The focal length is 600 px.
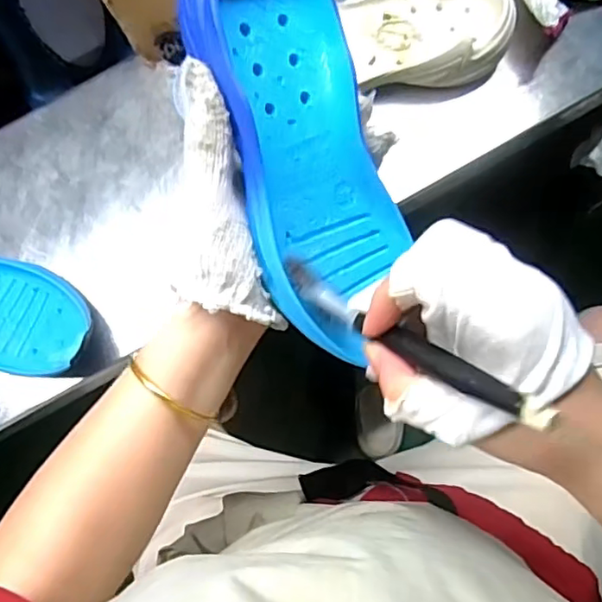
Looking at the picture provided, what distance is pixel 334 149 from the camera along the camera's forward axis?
338 mm

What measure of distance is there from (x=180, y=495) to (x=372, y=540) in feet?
1.103

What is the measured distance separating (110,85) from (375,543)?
0.478m

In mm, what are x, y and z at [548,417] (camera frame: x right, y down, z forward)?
(91, 43, 213)

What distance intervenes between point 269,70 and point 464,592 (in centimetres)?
26.4

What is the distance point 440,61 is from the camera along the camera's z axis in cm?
51.2

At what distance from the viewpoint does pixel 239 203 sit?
1.063 feet

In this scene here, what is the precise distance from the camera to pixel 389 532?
277mm

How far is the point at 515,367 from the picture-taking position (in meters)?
0.238

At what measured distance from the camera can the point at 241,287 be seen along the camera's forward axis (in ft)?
1.051

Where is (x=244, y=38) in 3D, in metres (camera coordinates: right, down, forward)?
(-0.027, -0.127, 0.314)

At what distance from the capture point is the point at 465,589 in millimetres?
235

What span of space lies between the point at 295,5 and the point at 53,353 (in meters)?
0.327

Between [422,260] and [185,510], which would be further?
[185,510]

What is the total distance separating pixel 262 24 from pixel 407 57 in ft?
0.830

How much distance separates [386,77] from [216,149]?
0.267 metres

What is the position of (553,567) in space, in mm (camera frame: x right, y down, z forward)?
(185, 196, 418)

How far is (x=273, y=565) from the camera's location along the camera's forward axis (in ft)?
0.764

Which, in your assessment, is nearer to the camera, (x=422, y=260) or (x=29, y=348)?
(x=422, y=260)

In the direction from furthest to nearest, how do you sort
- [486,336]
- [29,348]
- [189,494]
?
[189,494]
[29,348]
[486,336]

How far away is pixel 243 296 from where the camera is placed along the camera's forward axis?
0.322m

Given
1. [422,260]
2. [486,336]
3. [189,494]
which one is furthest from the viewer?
[189,494]

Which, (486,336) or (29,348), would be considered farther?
(29,348)
